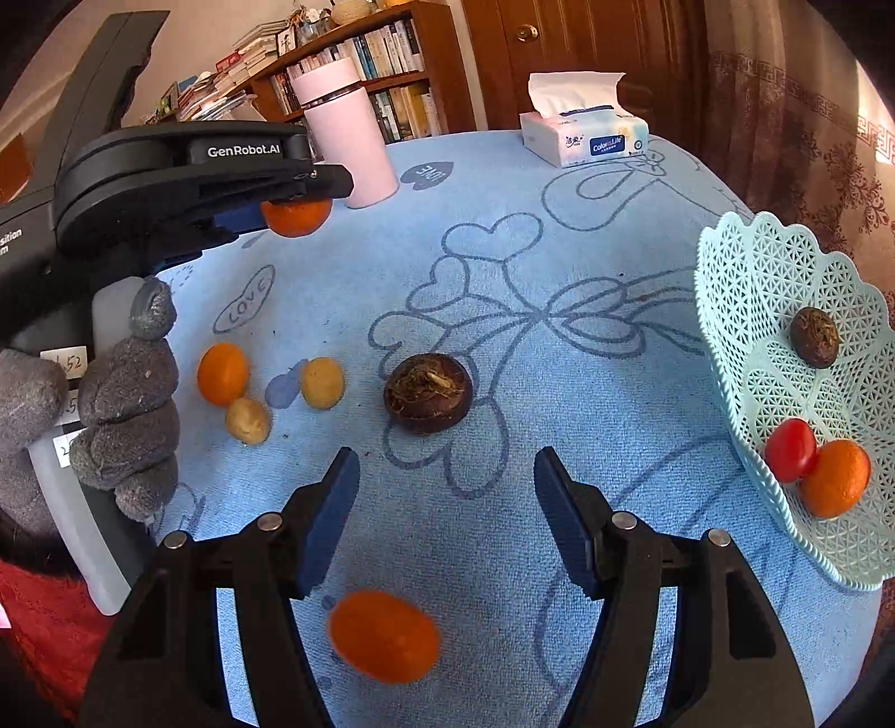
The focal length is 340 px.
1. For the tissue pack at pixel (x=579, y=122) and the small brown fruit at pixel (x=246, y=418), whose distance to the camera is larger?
The more distant is the tissue pack.
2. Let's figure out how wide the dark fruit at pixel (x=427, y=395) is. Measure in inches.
Roughly 1.6 inches.
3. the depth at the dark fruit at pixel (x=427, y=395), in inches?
Close to 5.9 inches.
